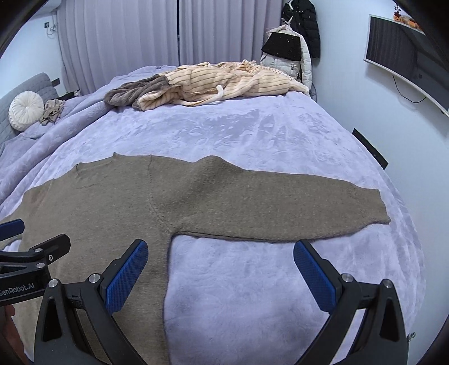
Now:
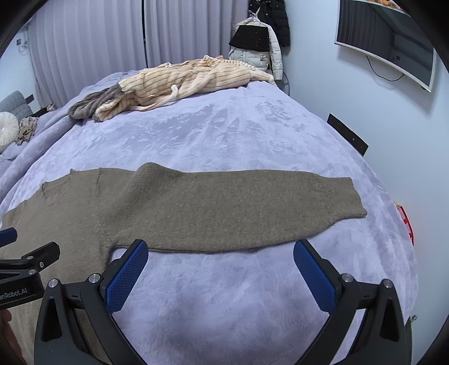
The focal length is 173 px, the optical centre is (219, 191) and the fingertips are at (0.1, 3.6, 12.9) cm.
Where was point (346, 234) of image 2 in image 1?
[375, 235]
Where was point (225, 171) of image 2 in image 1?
[280, 172]
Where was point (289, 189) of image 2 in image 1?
[333, 194]
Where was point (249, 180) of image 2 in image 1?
[303, 183]
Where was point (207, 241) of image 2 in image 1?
[273, 231]
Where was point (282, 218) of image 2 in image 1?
[329, 216]
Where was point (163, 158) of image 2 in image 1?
[219, 154]
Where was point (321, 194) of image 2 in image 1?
[357, 201]
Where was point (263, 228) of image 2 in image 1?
[316, 224]
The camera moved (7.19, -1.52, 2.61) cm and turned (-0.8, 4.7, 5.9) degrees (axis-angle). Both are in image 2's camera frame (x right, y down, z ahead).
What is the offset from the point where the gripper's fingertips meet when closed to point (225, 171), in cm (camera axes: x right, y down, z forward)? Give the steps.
In image 1: (280, 172)
Lens distortion: too large to triangulate
Depth by eye ≈ 28.0 cm
Right of the camera ≈ 0.9 cm
Down from the camera ≈ -3.4 cm
Offset = (right, down, depth) - fingertips = (0.9, -3.4, 28.0) - (0.1, 3.6, 12.9) = (0.8, -7.0, 15.1) cm
Is that point where the fingertips would close? no
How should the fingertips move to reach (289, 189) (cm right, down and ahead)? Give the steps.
In image 1: (333, 194)
Lens distortion: too large to triangulate
Depth by eye ≈ 23.8 cm
Right of the camera ≈ 10.1 cm
Down from the camera ≈ -0.4 cm
Offset = (right, down, depth) - fingertips = (10.1, -0.4, 23.8) - (0.1, 3.6, 12.9) = (10.0, -4.0, 10.9) cm
Is that point where the fingertips would close? no
